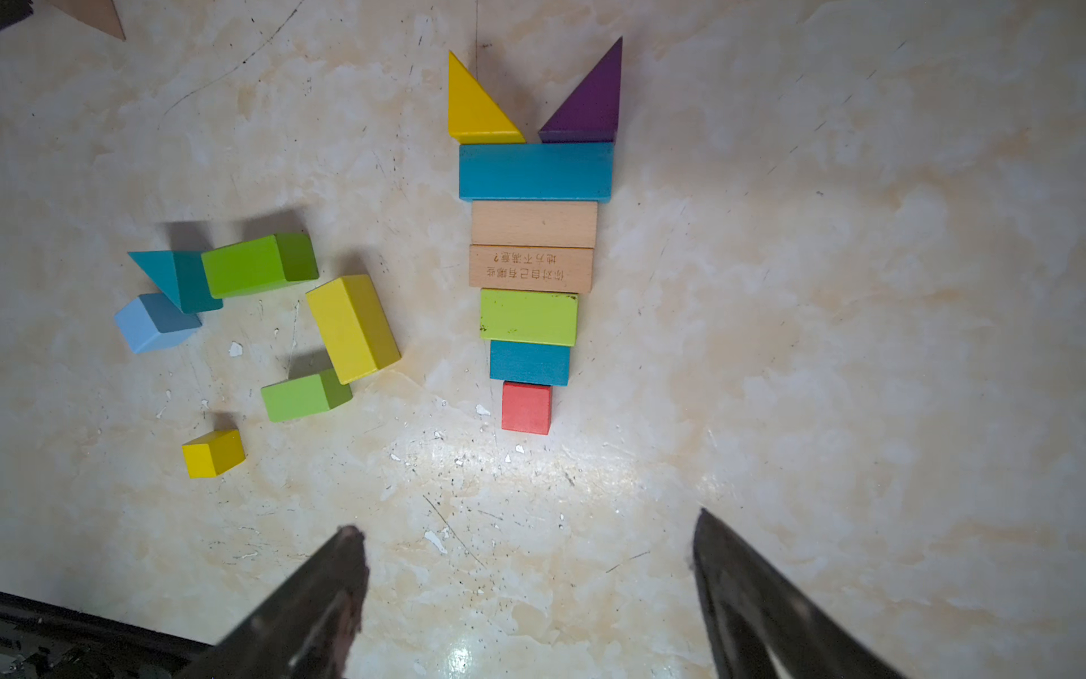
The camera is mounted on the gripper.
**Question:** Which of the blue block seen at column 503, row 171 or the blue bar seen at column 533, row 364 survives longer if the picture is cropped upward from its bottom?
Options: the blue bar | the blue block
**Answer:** the blue block

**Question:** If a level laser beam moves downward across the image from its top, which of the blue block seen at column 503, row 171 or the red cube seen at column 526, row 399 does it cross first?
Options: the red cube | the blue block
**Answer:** the blue block

